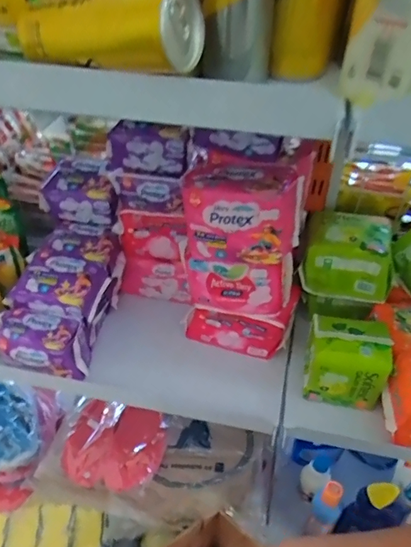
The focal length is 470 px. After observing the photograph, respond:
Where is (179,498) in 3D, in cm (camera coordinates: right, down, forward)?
(-4.3, 38.1, 75.9)

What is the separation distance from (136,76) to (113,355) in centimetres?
42.4

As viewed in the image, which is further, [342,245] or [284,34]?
[342,245]

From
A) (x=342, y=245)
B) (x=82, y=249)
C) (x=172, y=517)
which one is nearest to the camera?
(x=342, y=245)

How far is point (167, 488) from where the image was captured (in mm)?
767

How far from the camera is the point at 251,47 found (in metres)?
0.370

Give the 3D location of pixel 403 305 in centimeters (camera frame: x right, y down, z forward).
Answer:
(27.5, 4.6, 65.1)

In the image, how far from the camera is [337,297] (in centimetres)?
66.0

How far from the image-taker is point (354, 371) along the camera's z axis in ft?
1.810

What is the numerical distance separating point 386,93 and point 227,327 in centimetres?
39.4

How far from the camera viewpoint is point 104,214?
0.710 metres

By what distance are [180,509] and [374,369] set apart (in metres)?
0.425

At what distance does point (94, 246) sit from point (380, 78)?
47.0cm

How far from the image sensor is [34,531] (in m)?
1.071

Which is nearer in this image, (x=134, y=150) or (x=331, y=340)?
(x=331, y=340)

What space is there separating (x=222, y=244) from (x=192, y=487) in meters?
0.443

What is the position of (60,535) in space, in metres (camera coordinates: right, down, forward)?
(-0.340, 0.615, 1.049)

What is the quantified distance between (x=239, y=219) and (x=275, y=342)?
0.196 meters

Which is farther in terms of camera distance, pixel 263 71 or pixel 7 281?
pixel 7 281

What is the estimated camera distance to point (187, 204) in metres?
0.565

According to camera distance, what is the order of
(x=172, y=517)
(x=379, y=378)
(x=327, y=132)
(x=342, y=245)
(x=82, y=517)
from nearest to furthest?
(x=327, y=132) → (x=379, y=378) → (x=342, y=245) → (x=172, y=517) → (x=82, y=517)

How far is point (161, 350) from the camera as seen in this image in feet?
2.280

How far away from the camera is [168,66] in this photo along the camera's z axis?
32.8 centimetres
